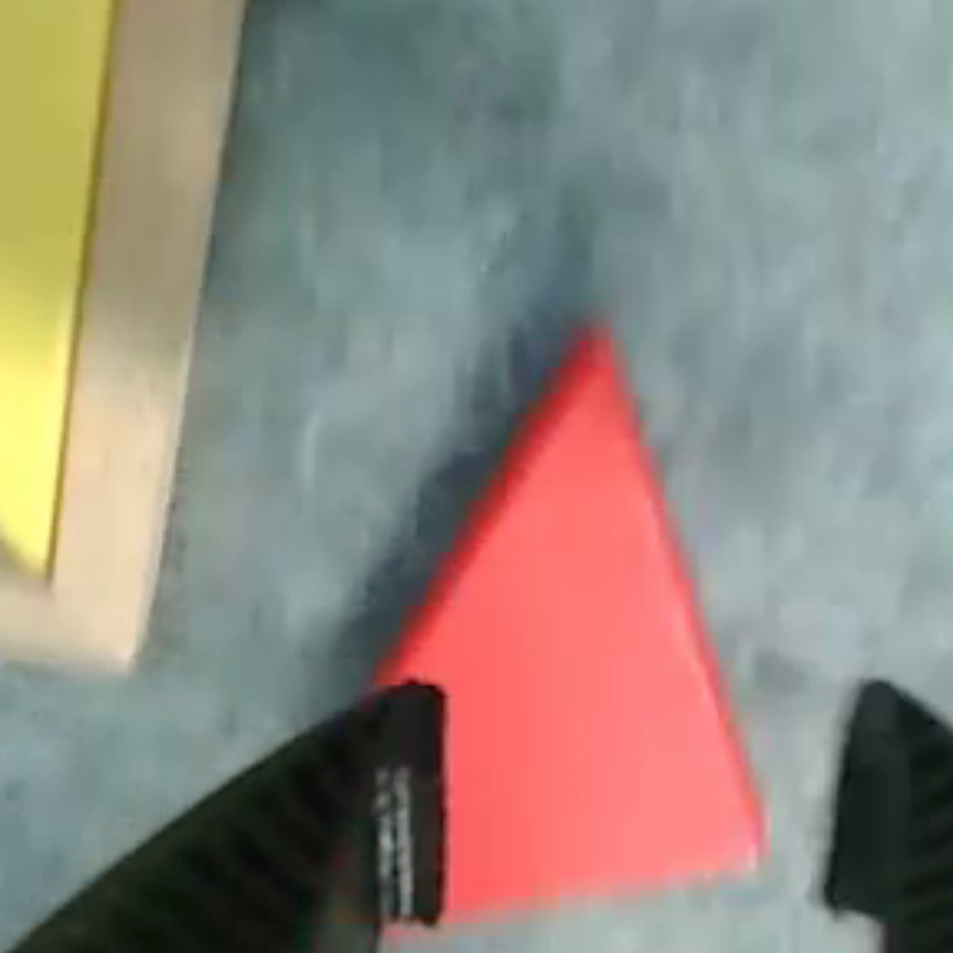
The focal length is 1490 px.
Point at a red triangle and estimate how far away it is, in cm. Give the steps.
Location: (597, 769)
Edges: (381, 675), (691, 593)
Apparent size = sqrt((691 - 381)^2 + (675 - 593)^2) = 321 px
Actual size ≈ 3.6 cm
Distance = focal length * actual size / apparent size = 1490 * 3.6 / 321 = 16.7 cm
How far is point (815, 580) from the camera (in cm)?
16.2
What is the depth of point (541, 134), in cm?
14.0
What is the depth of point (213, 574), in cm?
16.4
